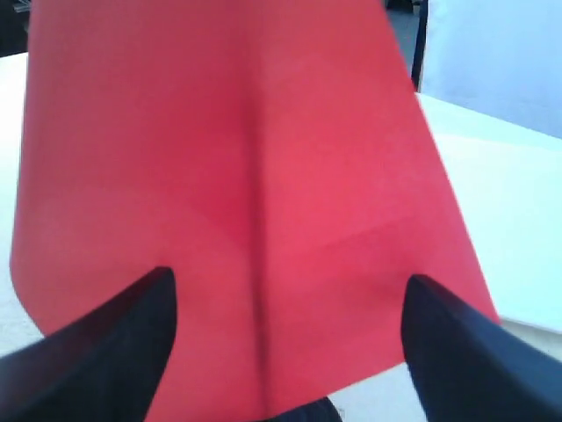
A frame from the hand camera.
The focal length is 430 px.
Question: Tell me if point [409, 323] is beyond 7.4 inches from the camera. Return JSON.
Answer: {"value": false}

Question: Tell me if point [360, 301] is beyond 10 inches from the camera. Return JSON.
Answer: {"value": false}

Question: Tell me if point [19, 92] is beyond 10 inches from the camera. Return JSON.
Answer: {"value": true}

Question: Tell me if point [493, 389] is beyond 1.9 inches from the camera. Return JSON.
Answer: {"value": true}

